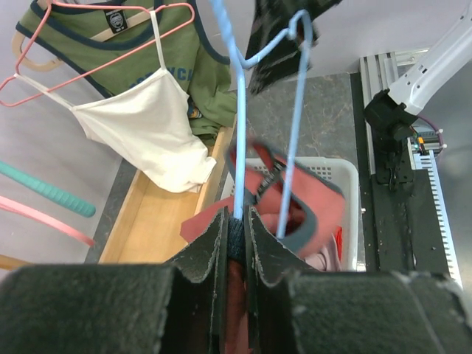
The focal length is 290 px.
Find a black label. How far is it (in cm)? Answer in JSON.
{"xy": [115, 16], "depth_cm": 54.9}
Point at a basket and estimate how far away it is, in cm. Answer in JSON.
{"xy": [338, 171], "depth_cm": 57.2}
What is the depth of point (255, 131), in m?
0.811
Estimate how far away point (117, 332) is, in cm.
3.4
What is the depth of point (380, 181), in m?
0.620
